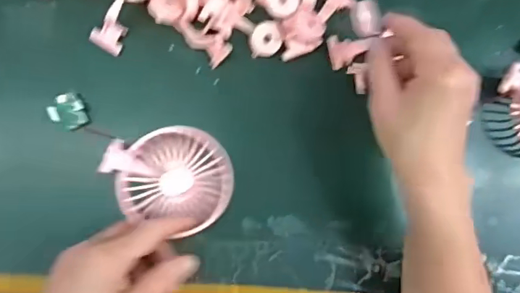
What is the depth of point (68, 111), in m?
0.41
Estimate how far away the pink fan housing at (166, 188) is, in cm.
40.8
